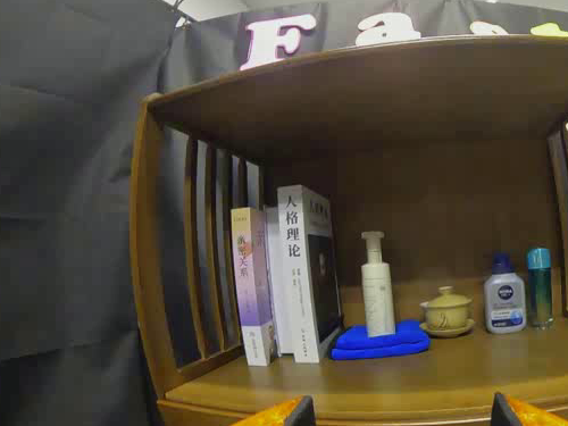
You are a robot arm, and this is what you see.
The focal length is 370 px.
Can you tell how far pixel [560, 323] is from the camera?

The camera is 43.4 cm from pixel [560, 323].

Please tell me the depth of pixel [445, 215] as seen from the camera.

About 59.9 cm from the camera.

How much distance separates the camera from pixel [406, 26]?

It's 130.8 cm away.

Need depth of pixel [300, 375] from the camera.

It's roughly 40.8 cm from the lens.

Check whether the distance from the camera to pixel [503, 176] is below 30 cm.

Nope.

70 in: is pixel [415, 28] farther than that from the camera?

Nope.

